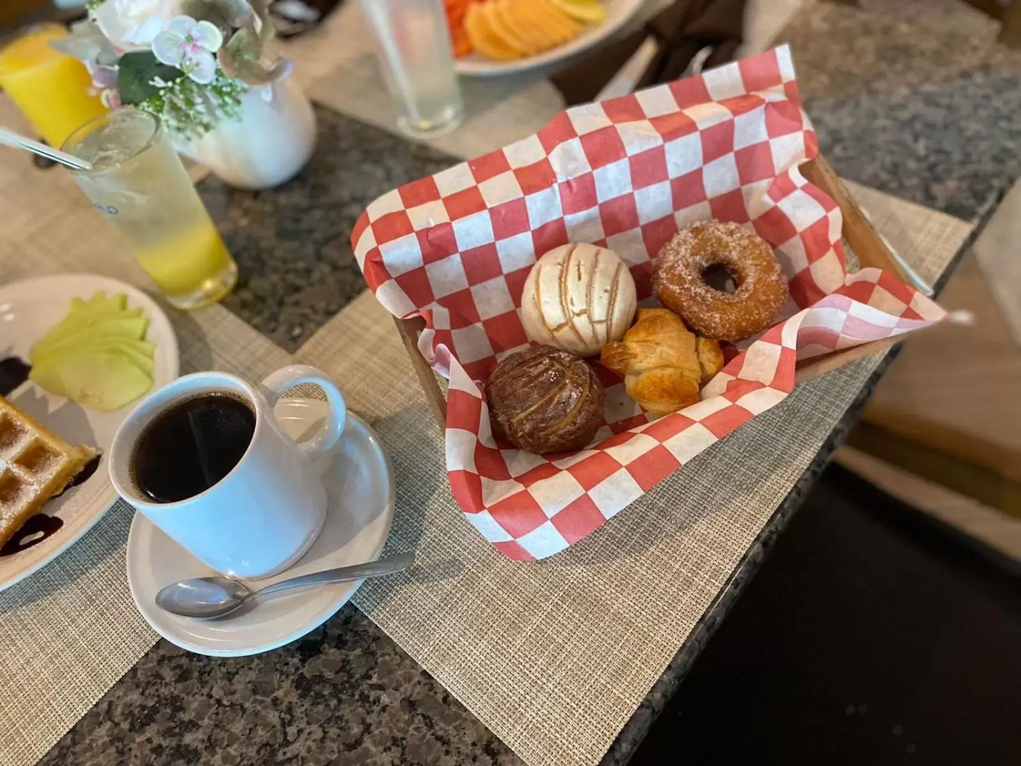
Prompt: how long the glass of lemonade near (153, 204) in real life
Give it in cm. Number only.
Response: 13.0

Prompt: how long the metal spoon near (238, 592) in real life
Give it in cm. Number only.
Response: 12.7

Prompt: What is the distance between the camera and the red and white checkered paper liner? Give it in cm. Number only.
Response: 54.7

Prompt: Exceeds 20 centimeters in width: the coffee cup?
Response: no

Prompt: From the camera, how far is the metal spoon near (238, 592)? Give it in cm. Number only.
Response: 44.5

Prompt: Estimate the red and white checkered paper liner's real width, not how big it looks in the image. Give it in cm. Number only.
Response: 25.1

Prompt: How wide does the hand have to open to take the glass of lemonade near (153, 204)? Give it in cm. Number only.
Response: 5.3

